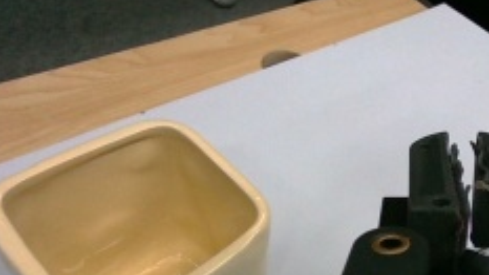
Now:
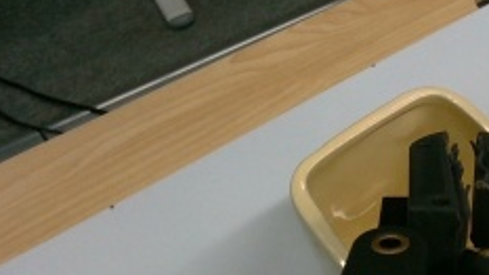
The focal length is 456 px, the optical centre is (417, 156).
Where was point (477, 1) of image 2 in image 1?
[263, 63]
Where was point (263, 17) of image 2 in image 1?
[46, 69]
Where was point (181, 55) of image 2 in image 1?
out of view
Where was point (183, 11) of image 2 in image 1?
out of view
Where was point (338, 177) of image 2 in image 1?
[54, 204]
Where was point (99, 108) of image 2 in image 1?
out of view
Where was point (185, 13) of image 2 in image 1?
out of view
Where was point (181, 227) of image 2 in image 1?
out of view
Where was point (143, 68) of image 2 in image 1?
out of view
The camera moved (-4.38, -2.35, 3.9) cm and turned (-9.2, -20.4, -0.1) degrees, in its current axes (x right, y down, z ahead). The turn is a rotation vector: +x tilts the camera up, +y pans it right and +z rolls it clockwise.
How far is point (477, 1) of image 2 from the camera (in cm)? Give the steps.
In image 1: (263, 63)
Lens distortion: small
Corrected for the turn = (263, 63) rotated by (9.2, 20.4, 0.1) degrees = (428, -10)
Disparity in x = 428 - 477 = -49 px
Pixels from centre = 428 - 417 = 11 px
Depth = (focal length * move right - pixels from centre * move ahead) / disparity = (456 * (-4.38) - 11 * 3.9) / (-49) = (-1997.28 - 42.9) / (-49) = -2040.18 / (-49) = 41.6 cm
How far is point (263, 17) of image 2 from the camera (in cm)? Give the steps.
In image 1: (46, 69)
Lens distortion: small
Corrected for the turn = (46, 69) rotated by (9.2, 20.4, 0.1) degrees = (254, 13)
Disparity in x = 254 - 263 = -9 px, too small to triangulate
Depth ≈ 125.3 cm
